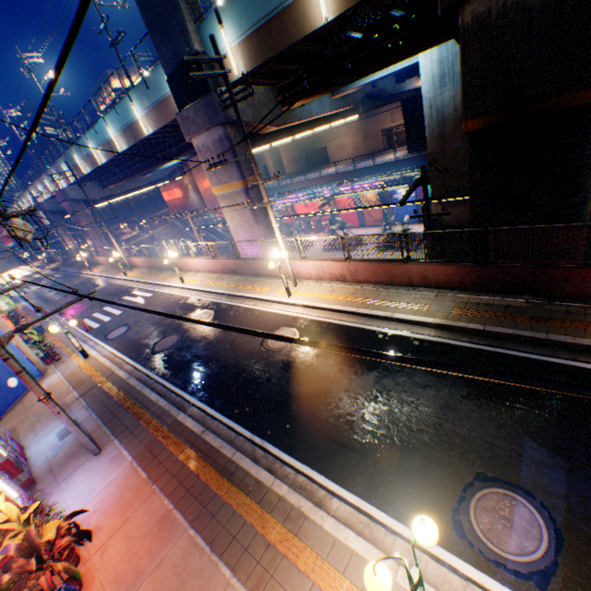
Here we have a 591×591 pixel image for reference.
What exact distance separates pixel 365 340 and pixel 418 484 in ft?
15.4

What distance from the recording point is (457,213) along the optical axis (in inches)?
764

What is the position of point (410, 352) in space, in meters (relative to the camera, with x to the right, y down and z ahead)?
(3.43, 1.69, 8.80)

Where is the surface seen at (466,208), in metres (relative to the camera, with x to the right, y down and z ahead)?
(10.96, -5.58, 18.91)

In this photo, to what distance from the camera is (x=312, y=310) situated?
493 inches

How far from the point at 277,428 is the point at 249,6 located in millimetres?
15609

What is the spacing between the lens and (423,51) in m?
13.2

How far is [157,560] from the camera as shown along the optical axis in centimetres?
574

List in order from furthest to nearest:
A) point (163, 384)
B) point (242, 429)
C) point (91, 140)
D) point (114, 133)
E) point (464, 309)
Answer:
point (91, 140) > point (114, 133) > point (163, 384) > point (464, 309) > point (242, 429)

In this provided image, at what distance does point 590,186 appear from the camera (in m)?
8.27

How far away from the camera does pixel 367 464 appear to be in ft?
20.8

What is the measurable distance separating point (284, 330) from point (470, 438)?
719 centimetres

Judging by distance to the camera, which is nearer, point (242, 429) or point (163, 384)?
point (242, 429)

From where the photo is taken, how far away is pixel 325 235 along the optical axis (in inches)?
1586

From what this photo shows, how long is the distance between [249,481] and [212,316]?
949cm

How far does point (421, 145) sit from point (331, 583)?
42.9m

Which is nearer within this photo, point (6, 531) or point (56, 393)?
point (6, 531)

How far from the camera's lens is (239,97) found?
1484cm

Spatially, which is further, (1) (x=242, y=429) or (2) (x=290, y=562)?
(1) (x=242, y=429)

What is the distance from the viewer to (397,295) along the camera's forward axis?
11219 millimetres

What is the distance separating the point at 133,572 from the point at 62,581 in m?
1.64

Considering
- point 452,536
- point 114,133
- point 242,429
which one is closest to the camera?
point 452,536

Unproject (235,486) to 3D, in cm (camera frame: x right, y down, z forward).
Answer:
(-135, 424, 657)
